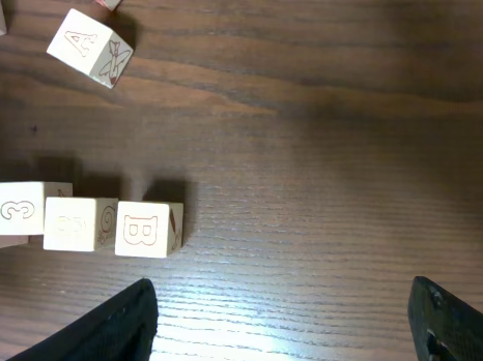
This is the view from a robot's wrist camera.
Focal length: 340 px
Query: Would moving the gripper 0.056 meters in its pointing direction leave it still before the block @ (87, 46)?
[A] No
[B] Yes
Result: B
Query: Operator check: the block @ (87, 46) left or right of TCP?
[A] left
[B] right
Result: A
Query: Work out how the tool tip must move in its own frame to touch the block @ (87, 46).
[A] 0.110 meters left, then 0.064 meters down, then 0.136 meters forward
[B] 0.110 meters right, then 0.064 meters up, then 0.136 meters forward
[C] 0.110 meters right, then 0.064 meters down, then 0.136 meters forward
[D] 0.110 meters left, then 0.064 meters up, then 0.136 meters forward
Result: D
